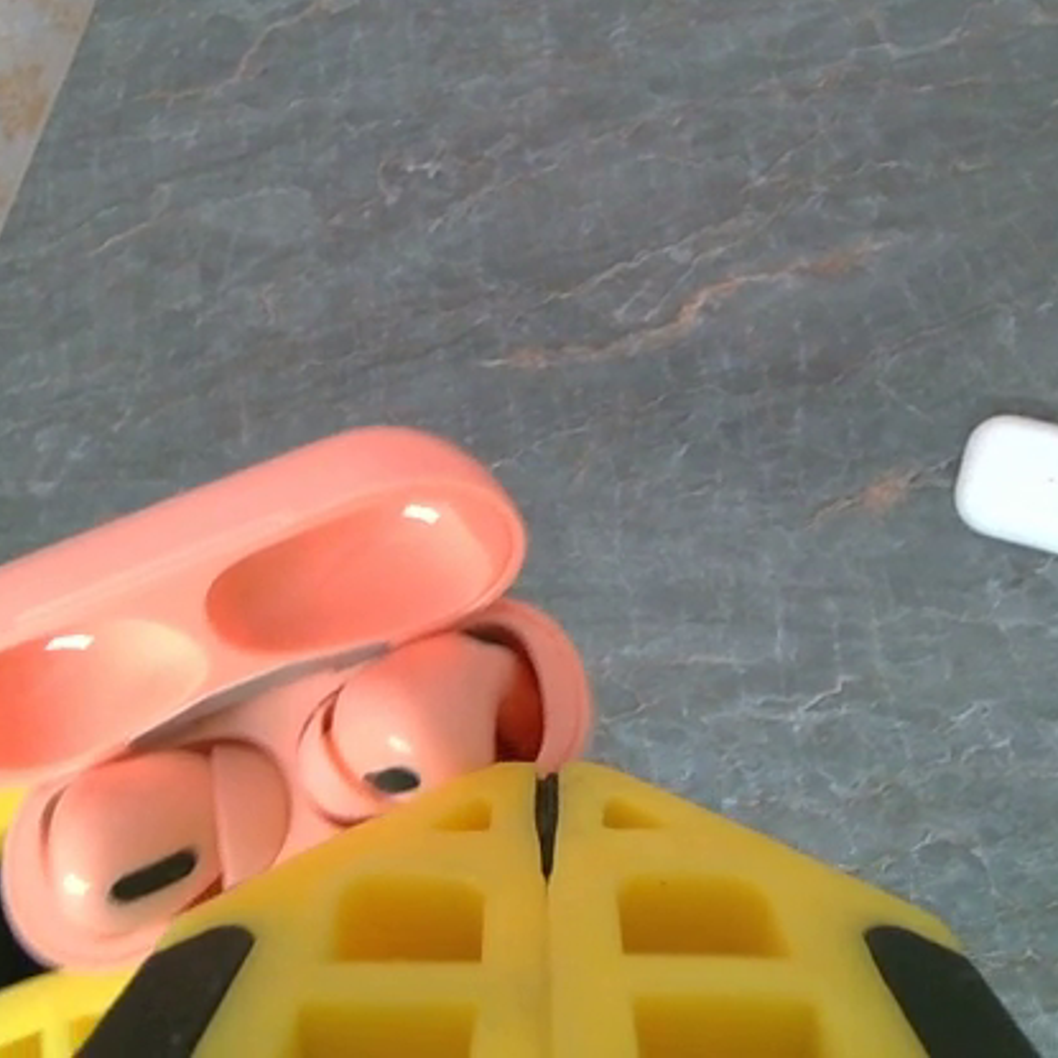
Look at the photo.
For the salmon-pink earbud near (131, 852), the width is sixteen millimetres.
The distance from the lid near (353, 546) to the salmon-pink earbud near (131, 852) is thirty-five millimetres.
